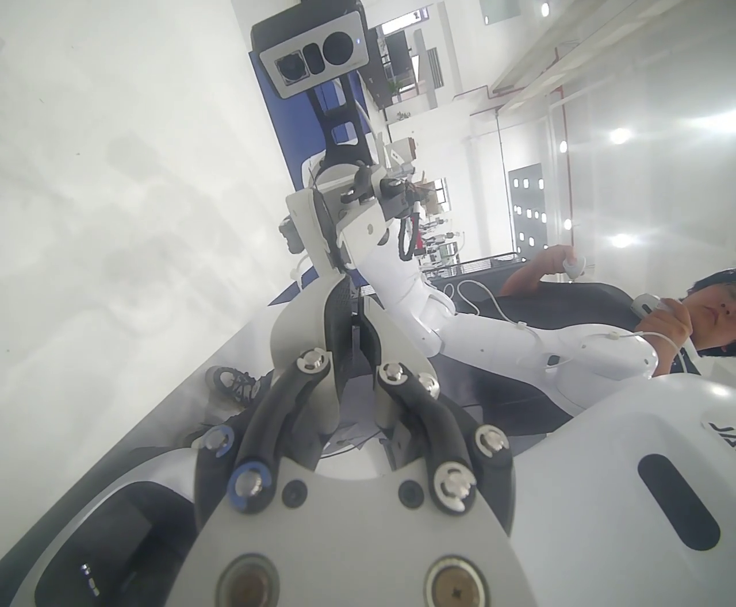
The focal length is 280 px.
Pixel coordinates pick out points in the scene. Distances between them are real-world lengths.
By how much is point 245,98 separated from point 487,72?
7.076 m

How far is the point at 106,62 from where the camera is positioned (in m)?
0.256

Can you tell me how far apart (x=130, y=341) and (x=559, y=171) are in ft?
25.095

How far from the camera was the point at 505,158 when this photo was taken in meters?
6.217

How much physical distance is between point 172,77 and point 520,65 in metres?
7.325

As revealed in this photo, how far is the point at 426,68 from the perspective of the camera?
531.9cm

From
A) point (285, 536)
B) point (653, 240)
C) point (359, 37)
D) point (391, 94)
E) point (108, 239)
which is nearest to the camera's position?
point (285, 536)

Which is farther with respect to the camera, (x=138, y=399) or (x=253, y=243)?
(x=253, y=243)

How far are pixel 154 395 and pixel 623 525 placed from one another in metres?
0.400

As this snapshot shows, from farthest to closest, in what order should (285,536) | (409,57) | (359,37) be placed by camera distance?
(409,57) → (359,37) → (285,536)

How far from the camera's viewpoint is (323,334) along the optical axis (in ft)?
0.332

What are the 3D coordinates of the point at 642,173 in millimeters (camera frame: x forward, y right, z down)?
(3972, 4499, -2042)

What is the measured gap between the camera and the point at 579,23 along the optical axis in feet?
13.094

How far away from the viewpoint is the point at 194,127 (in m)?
0.371

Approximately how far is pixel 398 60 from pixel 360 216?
22.189ft

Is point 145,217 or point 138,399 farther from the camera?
point 145,217

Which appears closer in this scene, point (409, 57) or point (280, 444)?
point (280, 444)

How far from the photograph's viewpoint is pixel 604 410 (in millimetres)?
248

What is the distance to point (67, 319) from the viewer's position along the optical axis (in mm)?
203

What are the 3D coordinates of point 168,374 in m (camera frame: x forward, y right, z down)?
(0.278, -0.196, 0.074)

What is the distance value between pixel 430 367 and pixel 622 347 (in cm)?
43.0

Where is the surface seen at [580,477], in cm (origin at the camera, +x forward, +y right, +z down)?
(21.4, 18.5, 14.4)

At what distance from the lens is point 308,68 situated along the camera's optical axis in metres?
0.160
